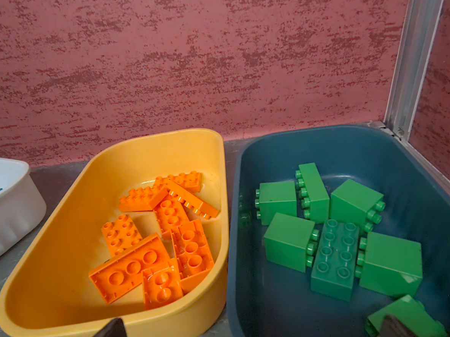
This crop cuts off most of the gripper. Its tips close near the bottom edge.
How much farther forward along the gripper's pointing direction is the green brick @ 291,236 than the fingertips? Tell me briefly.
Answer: About 5 in.
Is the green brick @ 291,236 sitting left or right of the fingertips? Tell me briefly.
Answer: Hmm, right.
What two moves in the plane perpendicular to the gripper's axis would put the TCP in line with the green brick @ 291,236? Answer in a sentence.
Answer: Go 2 in to the right and 2 in down.
